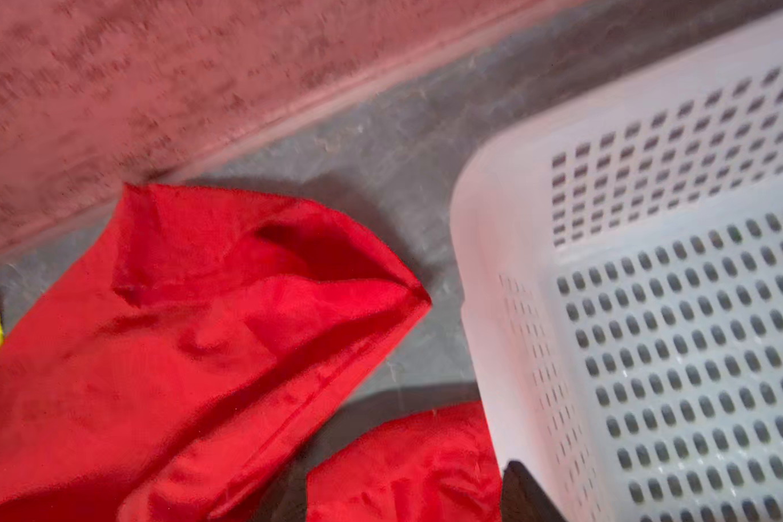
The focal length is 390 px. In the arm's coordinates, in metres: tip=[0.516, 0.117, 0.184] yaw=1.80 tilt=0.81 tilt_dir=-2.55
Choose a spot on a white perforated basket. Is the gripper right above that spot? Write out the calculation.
White perforated basket: pixel (746, 320)
Where the gripper would land: (478, 428)
Offset right in the image ≈ 0.145 m
Offset up in the image ≈ 0.054 m
Image right, in the arm's axes = (cos(yaw), sin(yaw)) = (cos(1.80), sin(1.80)) = (-0.227, 0.974)
Image up, in the arm's axes = (-sin(yaw), cos(yaw)) = (-0.974, -0.227)
Move = offset right · image right + offset up · image up = 0.145 · (-0.227, 0.974) + 0.054 · (-0.974, -0.227) = (-0.086, 0.129) m
New position = tip + move = (0.516, 0.117) + (-0.086, 0.129) = (0.430, 0.246) m
Distance to move = √((-0.086)² + 0.129²) = 0.155 m
Lined up (within 0.02 m)? 0.155 ≥ 0.02, so no
